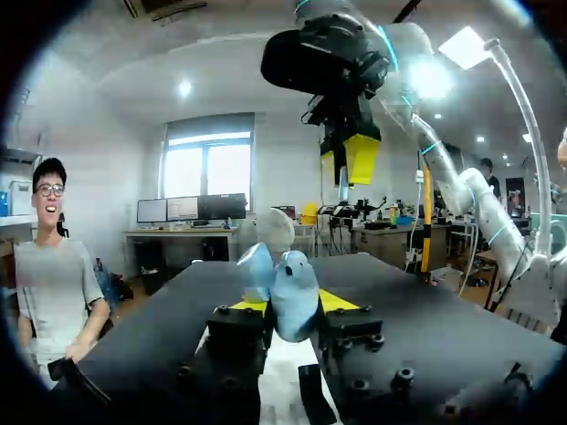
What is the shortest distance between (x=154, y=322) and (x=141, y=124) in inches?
136.05

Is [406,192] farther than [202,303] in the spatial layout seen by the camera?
Yes

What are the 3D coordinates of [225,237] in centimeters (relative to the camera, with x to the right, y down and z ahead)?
(-64.4, 27.7, 207.1)

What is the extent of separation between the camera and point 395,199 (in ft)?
9.327

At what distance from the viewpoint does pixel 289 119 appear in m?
2.862

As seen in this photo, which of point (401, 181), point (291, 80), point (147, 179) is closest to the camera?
point (291, 80)

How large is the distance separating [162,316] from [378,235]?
1.549m

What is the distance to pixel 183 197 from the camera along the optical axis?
2.358m

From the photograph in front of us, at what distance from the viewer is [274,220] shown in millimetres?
1355

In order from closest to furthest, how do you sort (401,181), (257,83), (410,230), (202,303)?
(202,303)
(410,230)
(257,83)
(401,181)

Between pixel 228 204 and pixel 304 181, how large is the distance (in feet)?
3.869

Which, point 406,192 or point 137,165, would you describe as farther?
point 406,192

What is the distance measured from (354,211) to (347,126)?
1.736m

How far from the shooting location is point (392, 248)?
144.7 cm

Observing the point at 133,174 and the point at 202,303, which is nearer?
the point at 202,303

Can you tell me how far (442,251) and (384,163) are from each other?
1.784 m

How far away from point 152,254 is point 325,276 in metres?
2.861

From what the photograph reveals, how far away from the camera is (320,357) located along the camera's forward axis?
0.189m

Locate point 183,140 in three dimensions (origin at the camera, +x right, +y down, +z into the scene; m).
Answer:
(-1.684, -1.210, 2.769)

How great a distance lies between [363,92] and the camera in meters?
0.139

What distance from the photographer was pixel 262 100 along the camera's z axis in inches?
96.24

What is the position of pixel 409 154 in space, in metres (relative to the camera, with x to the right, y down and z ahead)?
(2.275, -1.084, 2.842)

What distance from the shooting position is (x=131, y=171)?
2.224m
